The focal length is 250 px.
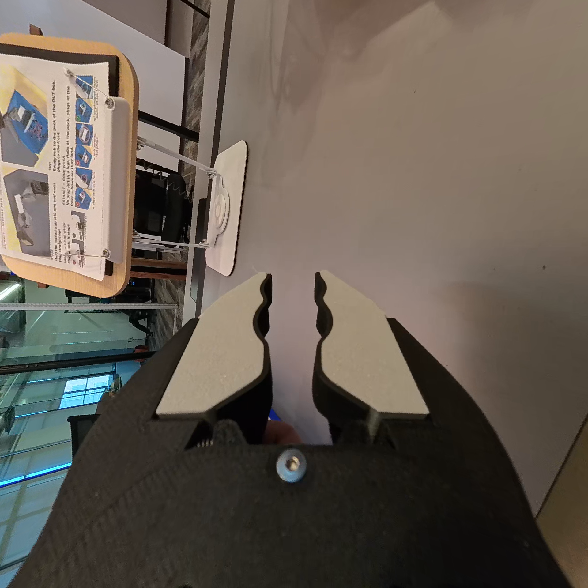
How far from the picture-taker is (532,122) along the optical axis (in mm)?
122

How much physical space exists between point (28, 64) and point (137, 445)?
0.550 metres

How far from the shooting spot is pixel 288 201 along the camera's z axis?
0.296 metres

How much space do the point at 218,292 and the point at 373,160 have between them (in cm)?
37.6

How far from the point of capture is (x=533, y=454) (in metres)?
0.119

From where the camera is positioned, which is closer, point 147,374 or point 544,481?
point 147,374

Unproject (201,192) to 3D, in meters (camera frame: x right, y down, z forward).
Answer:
(-0.228, -0.251, 0.608)

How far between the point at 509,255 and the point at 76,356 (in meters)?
6.576

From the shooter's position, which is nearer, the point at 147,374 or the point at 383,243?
the point at 147,374

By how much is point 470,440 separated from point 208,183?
632 mm

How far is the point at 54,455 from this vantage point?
4.939 m

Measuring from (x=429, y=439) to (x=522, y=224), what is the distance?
0.419ft

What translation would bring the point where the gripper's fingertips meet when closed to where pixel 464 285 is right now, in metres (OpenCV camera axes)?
(0.099, 0.005, 0.002)

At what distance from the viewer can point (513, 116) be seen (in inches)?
5.03

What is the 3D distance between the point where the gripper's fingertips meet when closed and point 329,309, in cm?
5.1

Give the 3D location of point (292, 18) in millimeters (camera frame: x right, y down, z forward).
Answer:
(-2, -333, 298)

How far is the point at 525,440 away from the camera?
0.398 feet

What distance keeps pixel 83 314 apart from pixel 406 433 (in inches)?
257.26

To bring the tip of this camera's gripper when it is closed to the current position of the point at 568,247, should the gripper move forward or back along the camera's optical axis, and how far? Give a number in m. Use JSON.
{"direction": "back", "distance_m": 0.032}

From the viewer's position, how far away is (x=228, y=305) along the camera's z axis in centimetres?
10.0

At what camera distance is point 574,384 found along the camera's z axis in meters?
0.109

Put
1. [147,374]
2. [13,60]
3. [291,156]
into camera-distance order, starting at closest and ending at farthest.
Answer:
1. [147,374]
2. [291,156]
3. [13,60]

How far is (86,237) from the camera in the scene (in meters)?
0.368

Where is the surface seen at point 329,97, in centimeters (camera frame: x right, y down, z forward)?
(3.5, -19.2, 24.1)

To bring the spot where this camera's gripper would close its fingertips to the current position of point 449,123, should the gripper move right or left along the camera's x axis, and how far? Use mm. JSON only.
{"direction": "right", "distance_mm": 96}

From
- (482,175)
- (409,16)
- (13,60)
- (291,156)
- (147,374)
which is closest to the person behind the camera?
(147,374)

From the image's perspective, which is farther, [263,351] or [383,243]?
[383,243]
